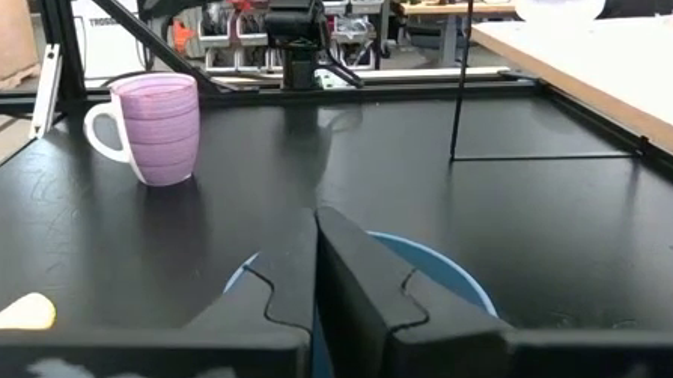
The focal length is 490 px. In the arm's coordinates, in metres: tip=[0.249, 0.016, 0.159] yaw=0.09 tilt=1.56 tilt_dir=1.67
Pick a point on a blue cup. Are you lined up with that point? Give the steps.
Blue cup: pixel (440, 267)
Where the gripper would land if lowered straight down: below the picture
Gap right in the picture ≈ 0.047 m
Gap up in the picture ≈ 0.047 m
Picture right, in the arm's axes = (cos(yaw), sin(yaw)) = (cos(0.09), sin(0.09)) = (0.996, 0.090)
Picture up, in the arm's axes = (-sin(yaw), cos(yaw)) = (-0.090, 0.996)
Move = gap right × picture right + gap up × picture up = 0.047 × (0.996, 0.090) + 0.047 × (-0.090, 0.996) = (0.043, 0.051) m
Target = tip + move = (0.249, 0.016) + (0.043, 0.051) = (0.292, 0.067) m
Distance to move = √(0.043² + 0.051²) = 0.067 m
Lined up (within 0.02 m)? 0.067 ≥ 0.02, so no
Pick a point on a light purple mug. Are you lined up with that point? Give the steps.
Light purple mug: pixel (152, 106)
Where the gripper would land if lowered straight down: below the picture
Gap right in the picture ≈ -0.127 m
Gap up in the picture ≈ 0.363 m
Picture right, in the arm's axes = (cos(yaw), sin(yaw)) = (cos(0.09), sin(0.09)) = (0.996, 0.090)
Picture up, in the arm's axes = (-sin(yaw), cos(yaw)) = (-0.090, 0.996)
Move = gap right × picture right + gap up × picture up = -0.127 × (0.996, 0.090) + 0.363 × (-0.090, 0.996) = (-0.159, 0.350) m
Target = tip + move = (0.249, 0.016) + (-0.159, 0.350) = (0.090, 0.366) m
Distance to move = √((-0.159)² + 0.350²) = 0.384 m
Lined up (within 0.02 m)? 0.384 ≥ 0.02, so no
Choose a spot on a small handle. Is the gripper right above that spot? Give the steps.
Small handle: pixel (113, 155)
Where the gripper would land if lowered straight down: below the picture
Gap right in the picture ≈ -0.183 m
Gap up in the picture ≈ 0.387 m
Picture right, in the arm's axes = (cos(yaw), sin(yaw)) = (cos(0.09), sin(0.09)) = (0.996, 0.090)
Picture up, in the arm's axes = (-sin(yaw), cos(yaw)) = (-0.090, 0.996)
Move = gap right × picture right + gap up × picture up = -0.183 × (0.996, 0.090) + 0.387 × (-0.090, 0.996) = (-0.217, 0.369) m
Target = tip + move = (0.249, 0.016) + (-0.217, 0.369) = (0.032, 0.385) m
Distance to move = √((-0.217)² + 0.369²) = 0.428 m
Lined up (within 0.02 m)? 0.428 ≥ 0.02, so no
